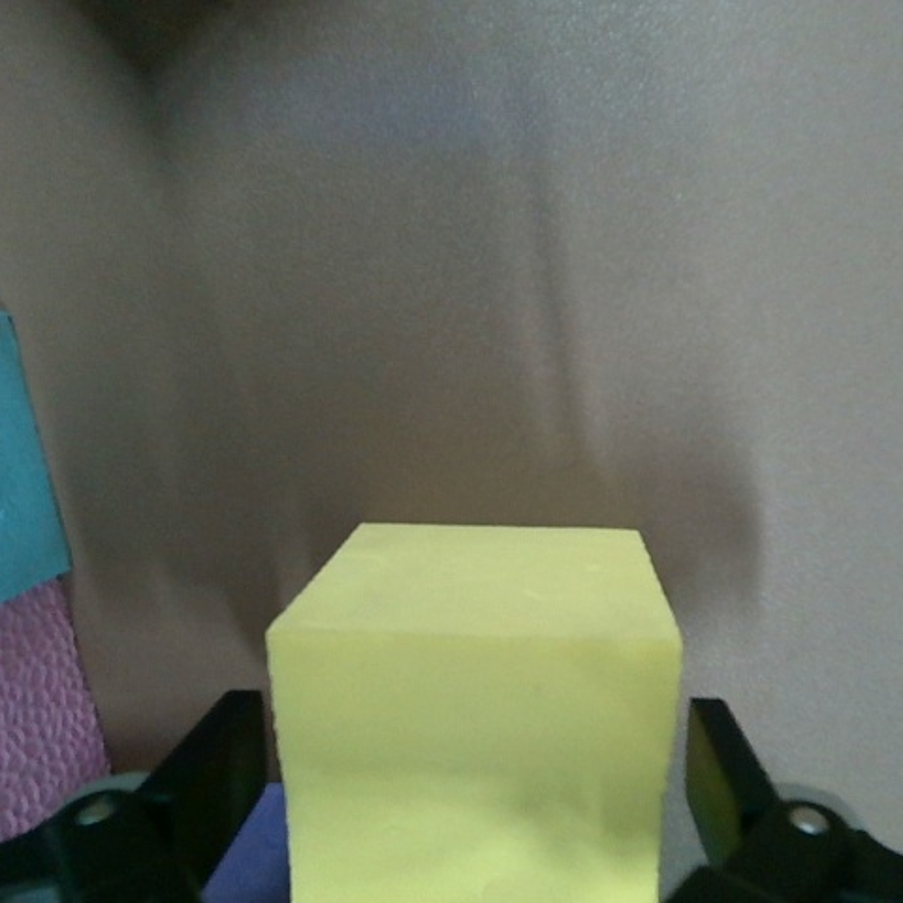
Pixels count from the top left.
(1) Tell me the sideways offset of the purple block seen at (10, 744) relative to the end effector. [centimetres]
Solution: Best guess: 10.0 cm left.
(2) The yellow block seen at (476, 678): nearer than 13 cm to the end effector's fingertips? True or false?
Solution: True
